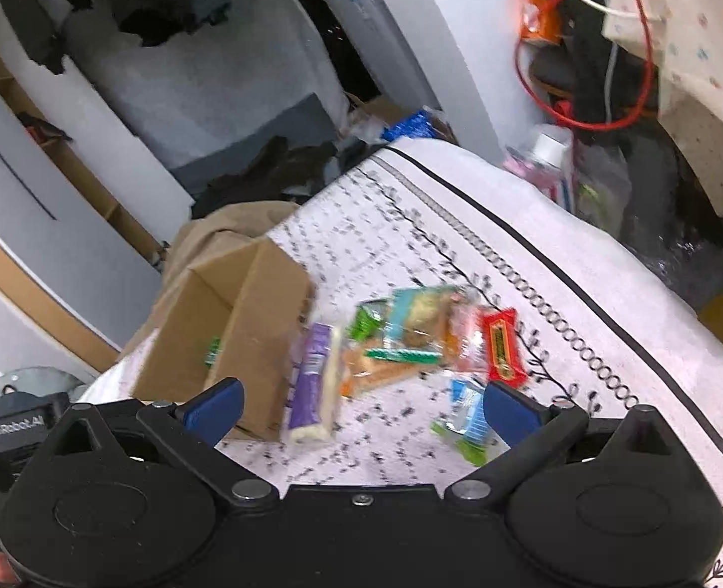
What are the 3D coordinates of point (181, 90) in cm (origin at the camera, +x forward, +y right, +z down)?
(152.7, -91.3, -102.8)

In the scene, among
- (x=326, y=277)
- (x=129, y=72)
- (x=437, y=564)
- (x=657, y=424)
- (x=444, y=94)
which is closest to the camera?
(x=437, y=564)

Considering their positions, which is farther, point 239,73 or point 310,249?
point 239,73

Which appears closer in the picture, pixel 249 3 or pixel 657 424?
pixel 657 424

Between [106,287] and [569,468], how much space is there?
147.3cm

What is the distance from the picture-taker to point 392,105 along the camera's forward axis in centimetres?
154.9

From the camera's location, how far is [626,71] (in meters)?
0.42

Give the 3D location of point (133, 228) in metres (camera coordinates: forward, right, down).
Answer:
(1.690, -1.207, -0.345)

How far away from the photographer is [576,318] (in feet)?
0.81

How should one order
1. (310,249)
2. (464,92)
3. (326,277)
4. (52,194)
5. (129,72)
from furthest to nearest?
(129,72) → (52,194) → (464,92) → (310,249) → (326,277)

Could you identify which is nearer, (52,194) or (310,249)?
(310,249)

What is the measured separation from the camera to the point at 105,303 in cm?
110.8

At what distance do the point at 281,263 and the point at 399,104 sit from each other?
136.4 cm

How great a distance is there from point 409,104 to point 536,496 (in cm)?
154.1

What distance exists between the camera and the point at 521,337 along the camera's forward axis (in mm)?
270

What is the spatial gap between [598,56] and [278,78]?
1663 millimetres

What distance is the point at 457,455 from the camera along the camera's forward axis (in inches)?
9.37

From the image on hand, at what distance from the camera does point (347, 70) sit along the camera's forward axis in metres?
1.73

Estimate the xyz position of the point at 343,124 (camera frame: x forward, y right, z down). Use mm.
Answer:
(1875, -97, -915)

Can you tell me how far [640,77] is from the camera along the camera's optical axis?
0.42 metres

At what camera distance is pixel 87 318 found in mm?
967

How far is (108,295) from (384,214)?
1173 mm

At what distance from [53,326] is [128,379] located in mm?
654
